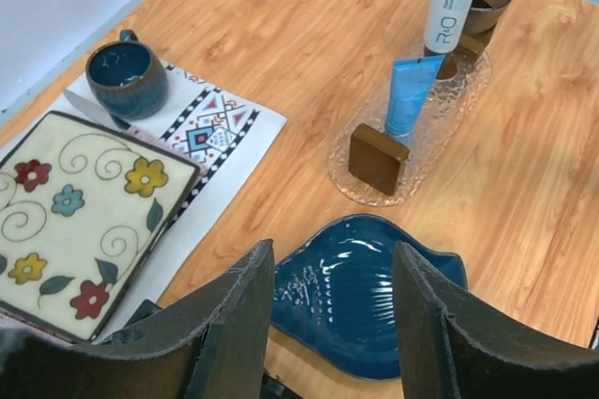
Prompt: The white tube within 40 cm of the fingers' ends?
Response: Yep.

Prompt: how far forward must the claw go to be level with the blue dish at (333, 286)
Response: 13.1 cm.

